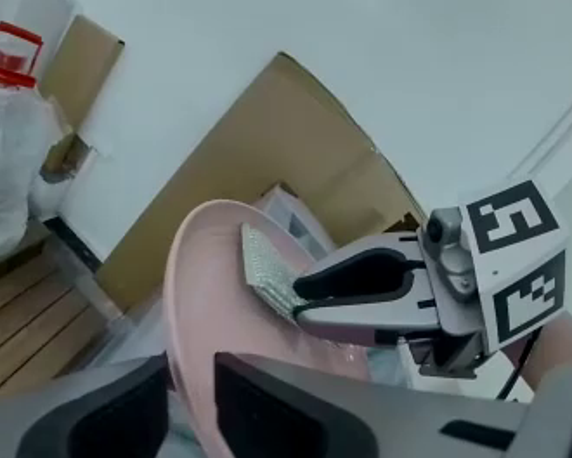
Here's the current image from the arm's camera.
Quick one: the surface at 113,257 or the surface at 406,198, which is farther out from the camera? surface at 113,257
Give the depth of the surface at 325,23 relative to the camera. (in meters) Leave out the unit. 0.52
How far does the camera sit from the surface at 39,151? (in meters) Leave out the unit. 0.37
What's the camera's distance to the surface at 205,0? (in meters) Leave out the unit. 0.50
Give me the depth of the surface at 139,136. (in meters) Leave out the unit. 0.63
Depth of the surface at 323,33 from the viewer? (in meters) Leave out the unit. 0.53
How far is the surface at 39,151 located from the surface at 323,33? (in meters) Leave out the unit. 0.68
